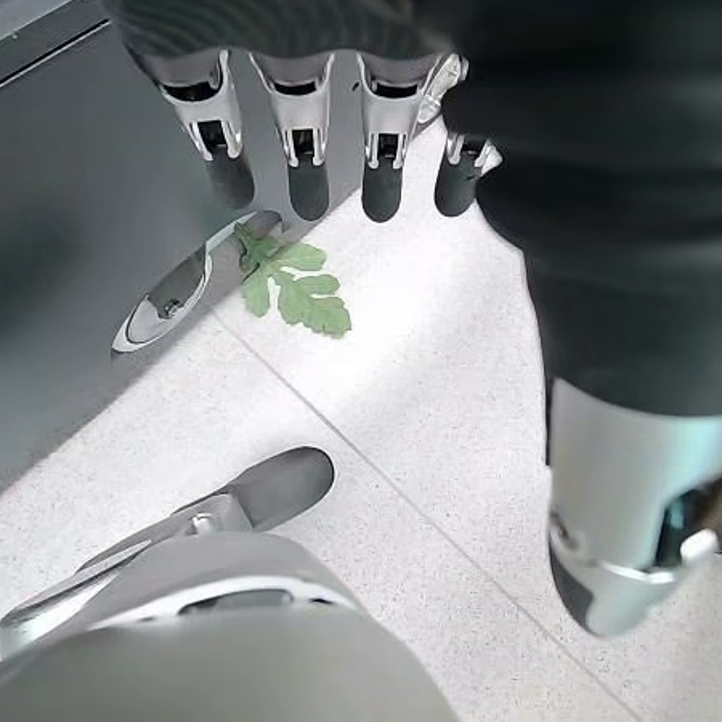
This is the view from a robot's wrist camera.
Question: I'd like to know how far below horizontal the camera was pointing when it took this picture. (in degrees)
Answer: about 67°

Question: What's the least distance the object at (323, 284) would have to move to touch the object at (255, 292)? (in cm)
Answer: about 3.9 centimetres

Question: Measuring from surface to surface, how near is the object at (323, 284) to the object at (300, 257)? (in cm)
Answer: about 0.9 centimetres

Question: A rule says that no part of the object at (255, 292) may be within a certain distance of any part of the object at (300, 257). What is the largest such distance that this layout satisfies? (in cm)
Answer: about 2.1 centimetres

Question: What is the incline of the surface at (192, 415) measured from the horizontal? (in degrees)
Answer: about 0°

